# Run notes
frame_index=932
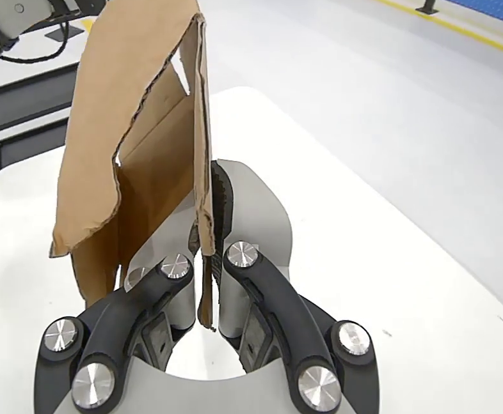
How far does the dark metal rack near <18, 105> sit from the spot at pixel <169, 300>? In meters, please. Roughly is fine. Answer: approximately 1.7m
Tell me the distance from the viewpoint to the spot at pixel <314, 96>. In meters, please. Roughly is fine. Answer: approximately 1.8m
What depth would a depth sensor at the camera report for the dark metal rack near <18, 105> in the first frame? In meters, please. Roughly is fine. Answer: approximately 1.3m
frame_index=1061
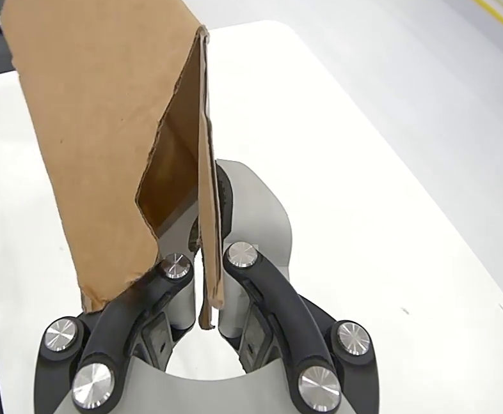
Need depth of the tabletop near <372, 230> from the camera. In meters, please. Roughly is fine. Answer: approximately 0.4m
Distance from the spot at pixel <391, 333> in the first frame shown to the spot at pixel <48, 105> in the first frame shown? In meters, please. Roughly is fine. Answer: approximately 1.5m
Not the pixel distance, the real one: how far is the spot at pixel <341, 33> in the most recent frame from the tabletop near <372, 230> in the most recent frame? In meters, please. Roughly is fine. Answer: approximately 1.7m
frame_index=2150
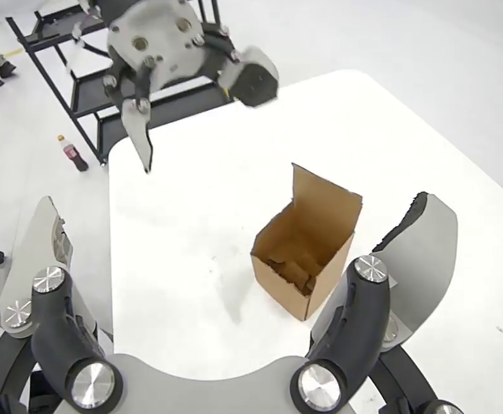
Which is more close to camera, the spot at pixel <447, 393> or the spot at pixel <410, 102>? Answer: the spot at pixel <447, 393>
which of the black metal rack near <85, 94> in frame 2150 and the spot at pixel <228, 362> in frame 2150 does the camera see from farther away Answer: the black metal rack near <85, 94> in frame 2150
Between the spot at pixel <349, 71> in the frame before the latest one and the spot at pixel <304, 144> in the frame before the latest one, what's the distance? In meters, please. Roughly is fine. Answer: approximately 1.4m
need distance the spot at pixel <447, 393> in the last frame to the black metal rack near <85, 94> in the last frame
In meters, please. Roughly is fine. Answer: approximately 1.7m
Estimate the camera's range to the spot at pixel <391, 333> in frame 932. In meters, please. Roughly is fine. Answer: approximately 0.4m
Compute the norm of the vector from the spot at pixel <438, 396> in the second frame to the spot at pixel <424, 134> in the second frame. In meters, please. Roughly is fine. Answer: approximately 1.4m
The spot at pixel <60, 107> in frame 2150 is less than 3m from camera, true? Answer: yes
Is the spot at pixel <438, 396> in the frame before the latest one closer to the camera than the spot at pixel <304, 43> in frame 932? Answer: yes
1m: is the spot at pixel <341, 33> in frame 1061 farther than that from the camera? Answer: yes
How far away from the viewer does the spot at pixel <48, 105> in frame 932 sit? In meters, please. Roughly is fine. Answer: approximately 1.3m
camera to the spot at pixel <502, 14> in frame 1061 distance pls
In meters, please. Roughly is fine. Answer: approximately 2.1m
